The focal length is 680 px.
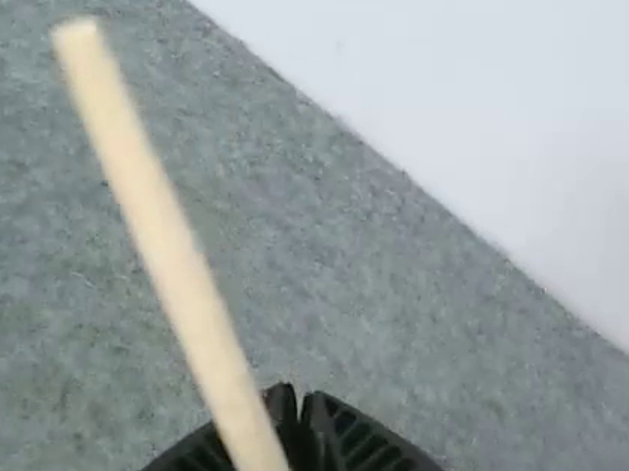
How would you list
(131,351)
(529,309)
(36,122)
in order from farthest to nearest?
(529,309) > (36,122) > (131,351)

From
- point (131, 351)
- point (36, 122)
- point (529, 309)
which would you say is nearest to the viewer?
point (131, 351)

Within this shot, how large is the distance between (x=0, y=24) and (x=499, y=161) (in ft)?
0.879

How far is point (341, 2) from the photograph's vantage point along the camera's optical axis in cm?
36.8

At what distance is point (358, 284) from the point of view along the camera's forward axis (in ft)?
1.153

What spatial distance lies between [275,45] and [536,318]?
22.0 cm

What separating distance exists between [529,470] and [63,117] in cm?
28.7

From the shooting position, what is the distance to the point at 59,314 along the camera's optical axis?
28.8 cm

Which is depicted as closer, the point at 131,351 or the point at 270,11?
the point at 131,351

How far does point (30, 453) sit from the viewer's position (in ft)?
0.836

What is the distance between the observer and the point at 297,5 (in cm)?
38.2

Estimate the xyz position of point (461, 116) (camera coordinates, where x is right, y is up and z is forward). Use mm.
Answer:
(80, 65, 370)

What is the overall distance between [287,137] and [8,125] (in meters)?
0.141

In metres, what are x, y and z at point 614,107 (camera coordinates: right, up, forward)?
(0.144, 0.062, 0.324)

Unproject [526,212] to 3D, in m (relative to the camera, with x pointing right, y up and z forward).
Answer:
(0.122, 0.013, 0.386)

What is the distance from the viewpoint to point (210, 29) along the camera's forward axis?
412 millimetres

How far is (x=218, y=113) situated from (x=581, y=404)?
0.256 metres

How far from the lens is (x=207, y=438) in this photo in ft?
0.362

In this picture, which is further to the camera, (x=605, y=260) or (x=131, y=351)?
(x=605, y=260)

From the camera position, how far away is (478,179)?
0.389 m

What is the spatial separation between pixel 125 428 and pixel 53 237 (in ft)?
0.301

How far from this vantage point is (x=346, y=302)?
0.342 m
